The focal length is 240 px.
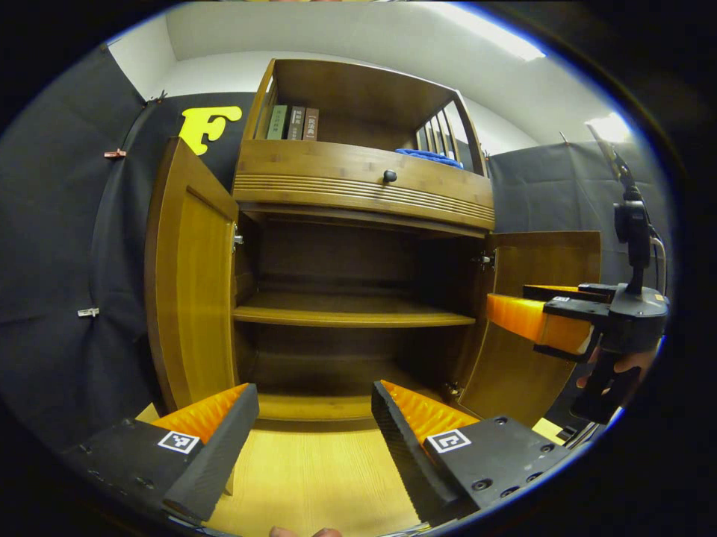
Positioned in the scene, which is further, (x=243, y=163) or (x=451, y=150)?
(x=451, y=150)

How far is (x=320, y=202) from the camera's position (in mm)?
402

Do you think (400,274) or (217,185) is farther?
(400,274)

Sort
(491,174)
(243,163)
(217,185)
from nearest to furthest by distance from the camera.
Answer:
1. (217,185)
2. (243,163)
3. (491,174)

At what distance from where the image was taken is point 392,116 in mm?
762

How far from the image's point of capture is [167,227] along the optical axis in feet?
0.399

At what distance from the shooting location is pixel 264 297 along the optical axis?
56.9 centimetres

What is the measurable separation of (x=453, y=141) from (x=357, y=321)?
2.111 ft

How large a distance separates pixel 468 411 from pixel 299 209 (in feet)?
2.105

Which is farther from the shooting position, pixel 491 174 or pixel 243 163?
pixel 491 174

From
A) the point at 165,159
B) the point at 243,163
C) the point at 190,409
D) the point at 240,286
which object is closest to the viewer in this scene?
the point at 190,409

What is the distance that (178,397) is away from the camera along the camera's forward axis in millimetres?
123

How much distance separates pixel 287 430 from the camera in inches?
18.07

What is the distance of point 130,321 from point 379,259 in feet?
3.349

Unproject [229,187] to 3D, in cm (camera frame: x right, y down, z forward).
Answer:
(-45.6, -34.5, 73.4)

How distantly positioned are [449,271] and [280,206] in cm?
48.6

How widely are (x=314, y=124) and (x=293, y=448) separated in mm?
1018

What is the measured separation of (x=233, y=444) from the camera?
0.073 meters

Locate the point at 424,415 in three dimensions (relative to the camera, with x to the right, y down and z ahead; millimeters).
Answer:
(38, 82, 96)

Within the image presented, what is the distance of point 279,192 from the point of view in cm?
38.3

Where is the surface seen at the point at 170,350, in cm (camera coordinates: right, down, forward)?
(-13.6, 7.1, 12.6)

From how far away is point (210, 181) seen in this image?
192mm

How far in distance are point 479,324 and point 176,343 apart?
0.549 m
